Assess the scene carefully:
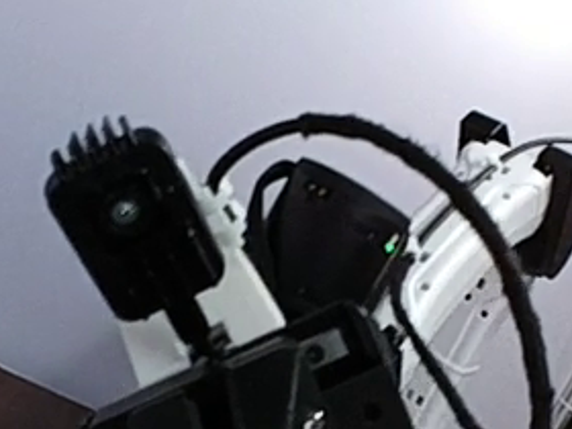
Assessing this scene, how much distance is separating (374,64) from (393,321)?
440 millimetres

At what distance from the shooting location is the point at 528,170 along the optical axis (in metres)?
0.439

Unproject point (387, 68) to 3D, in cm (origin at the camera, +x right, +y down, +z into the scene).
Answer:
(11.0, -15.9, 73.4)

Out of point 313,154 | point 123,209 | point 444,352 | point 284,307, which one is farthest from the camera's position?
point 313,154

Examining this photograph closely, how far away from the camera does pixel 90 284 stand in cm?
76.1

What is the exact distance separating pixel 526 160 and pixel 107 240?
1.127 feet

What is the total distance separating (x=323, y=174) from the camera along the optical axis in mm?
284

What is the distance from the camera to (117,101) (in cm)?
73.8

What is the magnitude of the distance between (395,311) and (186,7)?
0.492m

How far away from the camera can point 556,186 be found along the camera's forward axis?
1.448 feet

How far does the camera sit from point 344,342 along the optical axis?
0.692 ft

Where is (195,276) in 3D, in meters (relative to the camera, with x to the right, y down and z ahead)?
(-0.025, 0.017, 0.188)

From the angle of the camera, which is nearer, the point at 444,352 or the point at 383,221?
the point at 383,221

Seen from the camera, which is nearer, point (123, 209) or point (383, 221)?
point (123, 209)

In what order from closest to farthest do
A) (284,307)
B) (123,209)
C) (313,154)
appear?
(123,209), (284,307), (313,154)

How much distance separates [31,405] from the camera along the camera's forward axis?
66.1 cm

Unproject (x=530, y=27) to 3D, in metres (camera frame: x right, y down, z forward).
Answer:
(0.272, -0.214, 0.726)

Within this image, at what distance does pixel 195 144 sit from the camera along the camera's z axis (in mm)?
743

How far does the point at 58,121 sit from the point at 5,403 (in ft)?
1.036

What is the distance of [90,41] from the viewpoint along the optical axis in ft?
2.399

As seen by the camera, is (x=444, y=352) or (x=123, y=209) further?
(x=444, y=352)

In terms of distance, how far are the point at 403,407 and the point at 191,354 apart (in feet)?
0.226
